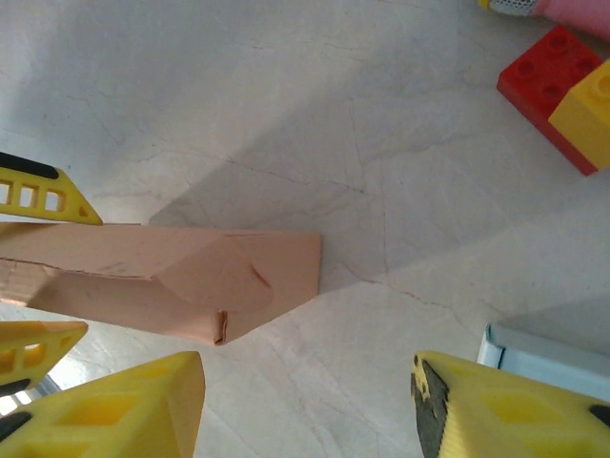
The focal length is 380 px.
After spinning the image a half circle, would the pale slab at (x=548, y=358) lie right or left of centre?
(A) right (B) left
B
Quick one, camera's view: which side of the pale slab at (x=548, y=358) is closer to the gripper, right or left?
(A) left (B) right
A
In a list sorted by decreasing x-coordinate, would an object exactly at the image centre come before or after the yellow brick at (x=590, y=116)?
(A) before (B) after
B
If the screen darkens row by row starting at the bottom, which of the pale slab at (x=548, y=358) or the yellow brick at (x=590, y=116) goes dark first?
(A) the yellow brick (B) the pale slab
B
I want a half-size crop that includes the red brick at (x=545, y=80). Which half do I discard, right or left?
(A) right (B) left
B
A graduated filter darkens the photo progressively toward its bottom edge. Which of the pale slab at (x=548, y=358) or the yellow brick at (x=590, y=116) gets darkened more?
(A) the yellow brick (B) the pale slab
B
